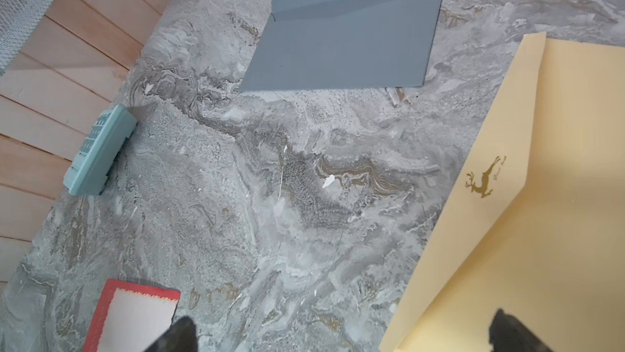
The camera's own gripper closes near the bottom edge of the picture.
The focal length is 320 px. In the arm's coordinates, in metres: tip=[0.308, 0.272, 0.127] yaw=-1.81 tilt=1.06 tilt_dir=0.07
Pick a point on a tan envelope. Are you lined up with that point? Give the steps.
Tan envelope: at (602, 192)
Going straight down, the gripper lands at: (445, 341)
Offset right in the image ≈ 0.095 m
Offset up in the image ≈ 0.067 m
Image right, in the arm's axes = (cos(yaw), sin(yaw)) = (cos(-1.81), sin(-1.81)) = (-0.237, -0.972)
Image up, in the arm's axes = (-sin(yaw), cos(yaw)) = (0.972, -0.237)
Move = offset right × image right + offset up × image up = 0.095 × (-0.237, -0.972) + 0.067 × (0.972, -0.237) = (0.043, -0.108) m
New position = tip + move = (0.308, 0.272) + (0.043, -0.108) = (0.351, 0.164) m
Length of the move = √(0.043² + (-0.108)²) = 0.116 m
Lined up (within 0.02 m)? 0.116 ≥ 0.02, so no
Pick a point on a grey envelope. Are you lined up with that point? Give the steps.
Grey envelope: at (350, 30)
Going straight down, the gripper lands at: (445, 341)
Offset right in the image ≈ -0.059 m
Offset up in the image ≈ 0.263 m
Image right, in the arm's axes = (cos(yaw), sin(yaw)) = (cos(-1.81), sin(-1.81)) = (-0.237, -0.972)
Image up, in the arm's axes = (-sin(yaw), cos(yaw)) = (0.972, -0.237)
Move = offset right × image right + offset up × image up = -0.059 × (-0.237, -0.972) + 0.263 × (0.972, -0.237) = (0.270, -0.005) m
New position = tip + move = (0.308, 0.272) + (0.270, -0.005) = (0.578, 0.267) m
Length of the move = √(0.270² + (-0.005)²) = 0.270 m
Lined up (within 0.02 m)? 0.270 ≥ 0.02, so no
